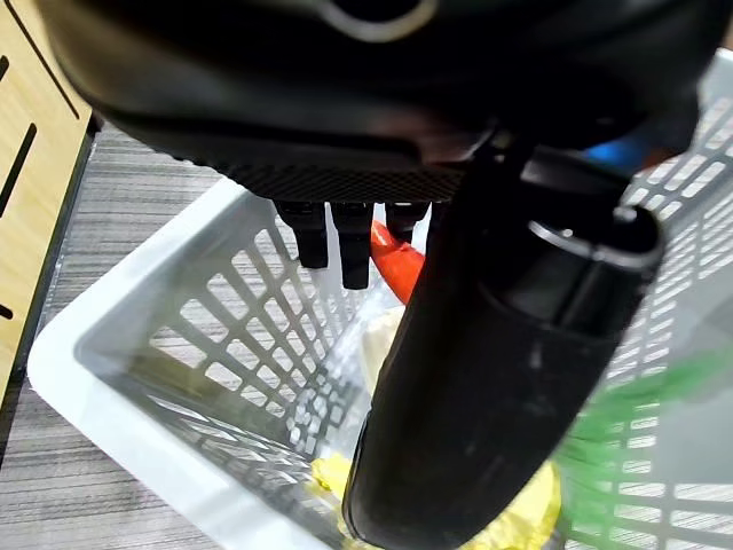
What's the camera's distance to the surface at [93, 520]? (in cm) about 51.1 centimetres
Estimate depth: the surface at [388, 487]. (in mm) about 80 millimetres
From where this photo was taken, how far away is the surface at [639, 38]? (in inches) about 1.6 inches
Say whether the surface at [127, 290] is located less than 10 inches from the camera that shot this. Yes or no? yes
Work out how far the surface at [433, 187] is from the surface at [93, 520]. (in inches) about 28.5 inches
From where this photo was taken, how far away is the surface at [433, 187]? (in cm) about 7.4 centimetres
